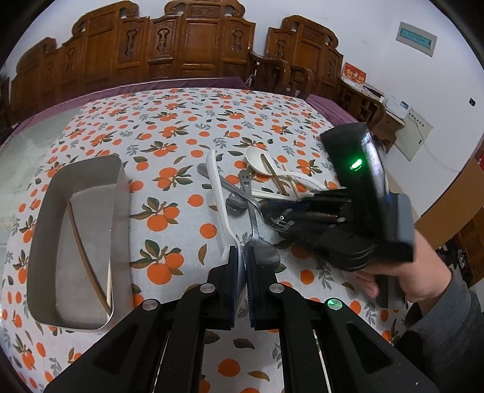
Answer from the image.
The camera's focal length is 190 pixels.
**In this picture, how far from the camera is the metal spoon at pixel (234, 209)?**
About 9.4 inches

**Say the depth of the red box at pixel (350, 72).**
About 43.9 inches

